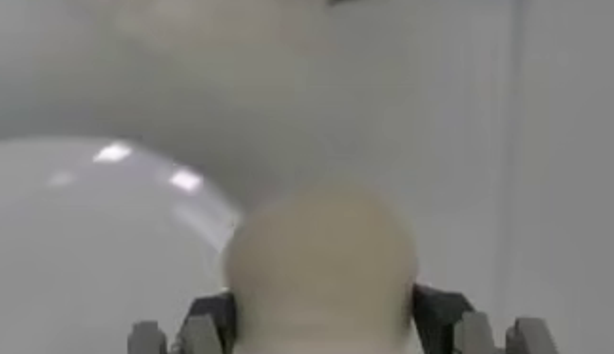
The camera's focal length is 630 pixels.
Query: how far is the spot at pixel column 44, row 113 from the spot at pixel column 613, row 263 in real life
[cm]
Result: About 54.8 centimetres.
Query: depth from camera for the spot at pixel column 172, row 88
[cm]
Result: Close to 45.9 centimetres.
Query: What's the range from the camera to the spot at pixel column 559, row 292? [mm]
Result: It's about 607 millimetres away.
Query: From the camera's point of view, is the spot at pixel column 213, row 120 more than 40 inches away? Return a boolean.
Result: False
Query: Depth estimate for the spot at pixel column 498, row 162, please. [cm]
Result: Around 58.1 centimetres.
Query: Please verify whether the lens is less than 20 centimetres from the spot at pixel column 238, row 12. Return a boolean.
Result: False
